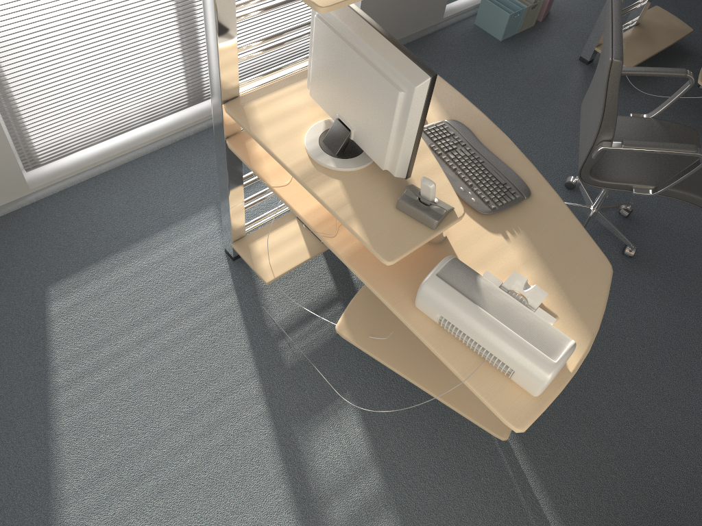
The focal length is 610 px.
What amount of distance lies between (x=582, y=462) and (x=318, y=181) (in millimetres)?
1511

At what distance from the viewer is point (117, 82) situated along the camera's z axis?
2827 mm

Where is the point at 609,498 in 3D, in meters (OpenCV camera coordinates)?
(0.97, 0.88, 2.28)

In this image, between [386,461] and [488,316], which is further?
[386,461]

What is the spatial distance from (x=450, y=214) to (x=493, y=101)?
2.09m

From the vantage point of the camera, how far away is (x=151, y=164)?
3069 millimetres

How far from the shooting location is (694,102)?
392 centimetres

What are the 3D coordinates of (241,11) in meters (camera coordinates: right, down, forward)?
(-0.54, -1.25, 3.02)

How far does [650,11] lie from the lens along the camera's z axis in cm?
430

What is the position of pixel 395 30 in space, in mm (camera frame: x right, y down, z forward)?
(284, -1474, 3851)

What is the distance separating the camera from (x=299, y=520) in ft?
6.95

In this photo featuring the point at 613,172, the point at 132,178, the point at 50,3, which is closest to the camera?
the point at 50,3

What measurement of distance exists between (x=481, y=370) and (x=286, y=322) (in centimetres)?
109

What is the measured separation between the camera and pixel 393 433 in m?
2.34

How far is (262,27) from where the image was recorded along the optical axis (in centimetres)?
319

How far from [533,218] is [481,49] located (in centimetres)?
230

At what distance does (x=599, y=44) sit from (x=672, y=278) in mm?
1778

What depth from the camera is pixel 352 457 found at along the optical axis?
89.4 inches

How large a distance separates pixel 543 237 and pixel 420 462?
955mm

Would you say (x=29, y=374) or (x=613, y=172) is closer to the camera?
(x=29, y=374)

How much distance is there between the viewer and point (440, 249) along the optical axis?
1972mm

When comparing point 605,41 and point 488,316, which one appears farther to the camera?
point 605,41

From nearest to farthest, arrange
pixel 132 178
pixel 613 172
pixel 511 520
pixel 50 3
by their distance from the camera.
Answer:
1. pixel 511 520
2. pixel 50 3
3. pixel 613 172
4. pixel 132 178
